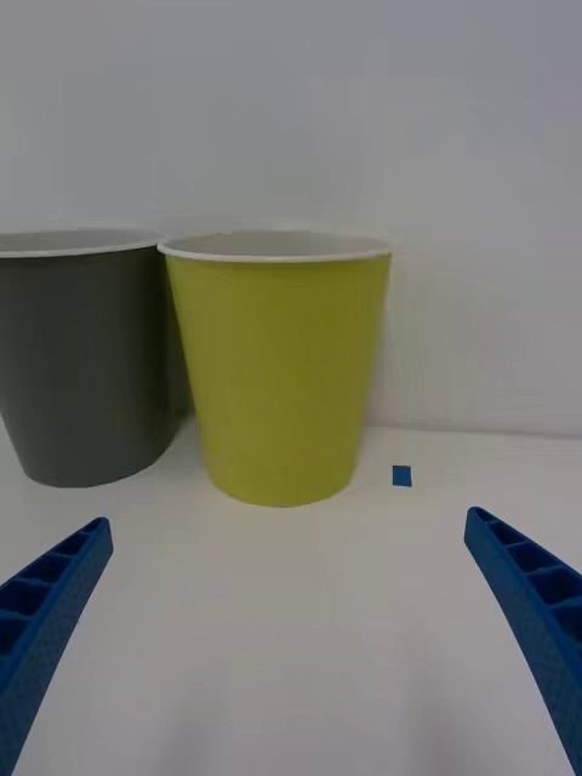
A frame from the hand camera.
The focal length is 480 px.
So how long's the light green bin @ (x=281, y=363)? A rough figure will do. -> 0.28 m.
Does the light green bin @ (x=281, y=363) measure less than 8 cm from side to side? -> No.
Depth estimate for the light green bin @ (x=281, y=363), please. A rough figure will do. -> 0.37 m.
